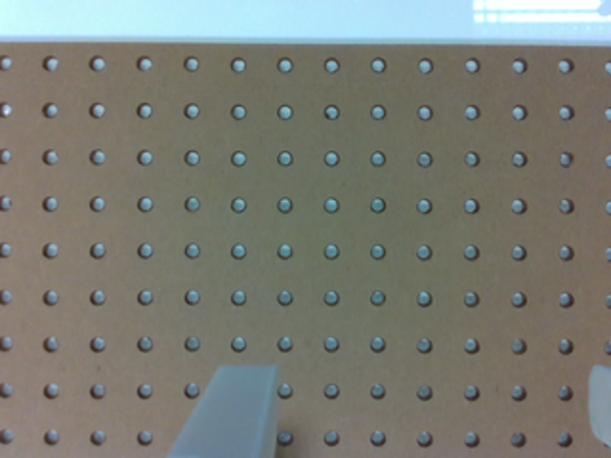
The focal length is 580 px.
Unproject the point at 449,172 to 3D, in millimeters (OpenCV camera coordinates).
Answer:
(88, -34, 363)

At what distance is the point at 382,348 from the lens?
36.3 centimetres

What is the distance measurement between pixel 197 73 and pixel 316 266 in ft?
0.460

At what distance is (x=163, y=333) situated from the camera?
363 mm

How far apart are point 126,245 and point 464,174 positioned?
21.3 cm

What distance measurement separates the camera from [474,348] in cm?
36.3

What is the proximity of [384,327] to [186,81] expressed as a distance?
196mm

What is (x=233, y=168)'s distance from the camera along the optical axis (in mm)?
362

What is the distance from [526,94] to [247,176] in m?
0.179

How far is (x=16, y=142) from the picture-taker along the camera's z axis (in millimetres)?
364

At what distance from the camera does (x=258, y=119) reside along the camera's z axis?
14.27 inches

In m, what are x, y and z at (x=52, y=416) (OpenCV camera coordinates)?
(-0.156, 0.117, 0.363)

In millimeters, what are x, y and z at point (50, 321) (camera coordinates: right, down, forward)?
(-158, 58, 363)

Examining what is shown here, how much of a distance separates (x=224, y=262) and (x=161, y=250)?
39 millimetres

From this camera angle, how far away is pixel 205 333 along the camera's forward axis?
0.363m

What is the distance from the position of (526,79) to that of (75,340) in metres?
0.321

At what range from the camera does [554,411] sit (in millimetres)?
364

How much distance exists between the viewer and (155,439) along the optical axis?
364 millimetres
